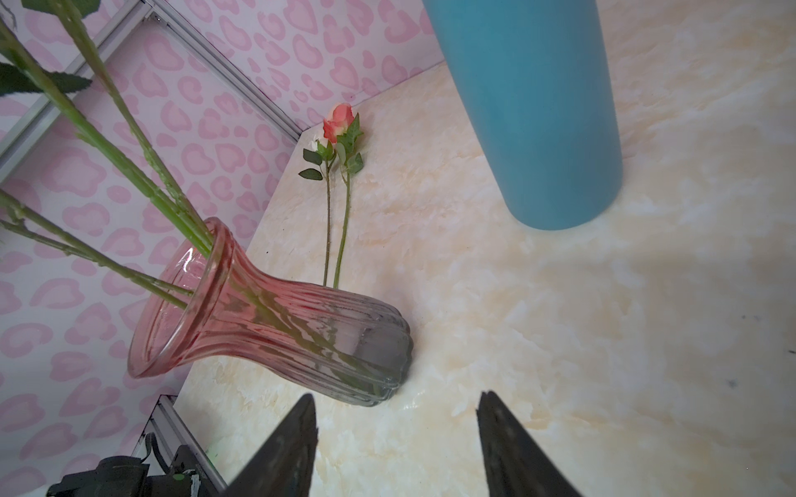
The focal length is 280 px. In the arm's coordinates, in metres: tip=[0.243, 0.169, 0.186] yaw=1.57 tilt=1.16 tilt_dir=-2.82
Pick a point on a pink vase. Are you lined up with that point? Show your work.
Pink vase: pixel (327, 337)
Spot straight below the gripper: (531, 428)
Error right in the picture ≈ -0.120 m
Error up in the picture ≈ 0.063 m
Picture right, in the arm's axes = (cos(yaw), sin(yaw)) = (cos(1.57), sin(1.57)) = (0.001, 1.000)
Picture up, in the arm's axes = (-sin(yaw), cos(yaw)) = (-1.000, 0.001)
Move = error right · picture right + error up · picture up = -0.120 · (0.001, 1.000) + 0.063 · (-1.000, 0.001) = (-0.063, -0.120) m
Goal = tip + move = (0.243, 0.169) + (-0.063, -0.120) = (0.180, 0.049) m
Length of the move = √((-0.063)² + (-0.120)²) = 0.136 m
Lined up (within 0.02 m)? 0.136 ≥ 0.02, so no
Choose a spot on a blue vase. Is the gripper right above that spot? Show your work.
Blue vase: pixel (523, 50)
Spot straight below the gripper: (531, 428)
Error right in the picture ≈ 0.079 m, ignoring height (the point only appears left of the landing spot because of the viewpoint)
Error up in the picture ≈ 0.147 m
Picture right, in the arm's axes = (cos(yaw), sin(yaw)) = (cos(1.57), sin(1.57)) = (0.001, 1.000)
Picture up, in the arm's axes = (-sin(yaw), cos(yaw)) = (-1.000, 0.001)
Move = error right · picture right + error up · picture up = 0.079 · (0.001, 1.000) + 0.147 · (-1.000, 0.001) = (-0.147, 0.079) m
Goal = tip + move = (0.243, 0.169) + (-0.147, 0.079) = (0.096, 0.248) m
Length of the move = √((-0.147)² + 0.079²) = 0.167 m
Lined up (within 0.02 m)? 0.167 ≥ 0.02, so no
